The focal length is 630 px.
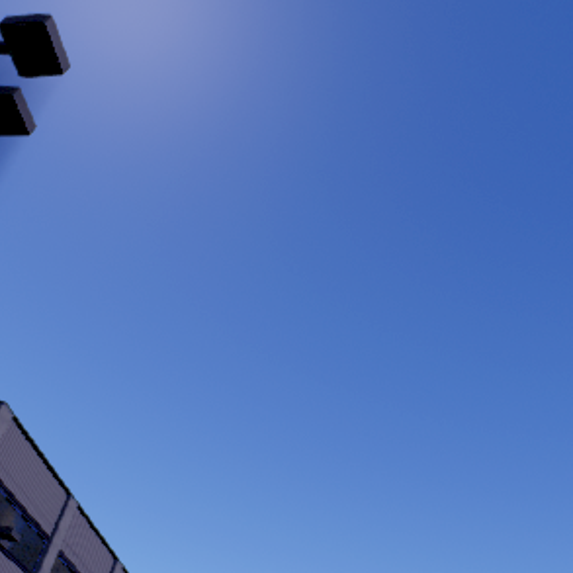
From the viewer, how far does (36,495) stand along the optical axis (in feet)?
91.0

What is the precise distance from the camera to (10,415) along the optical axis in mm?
25453

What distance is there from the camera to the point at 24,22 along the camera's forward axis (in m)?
7.81

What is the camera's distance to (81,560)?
31975 mm

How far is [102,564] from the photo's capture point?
113 ft

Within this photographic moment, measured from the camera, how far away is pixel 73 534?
31.1 metres

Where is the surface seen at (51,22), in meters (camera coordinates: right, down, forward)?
(-2.95, -3.24, 7.92)

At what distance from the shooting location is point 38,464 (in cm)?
2787

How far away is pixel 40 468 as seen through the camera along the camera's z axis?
92.0 ft

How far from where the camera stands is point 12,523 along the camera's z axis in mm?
26226
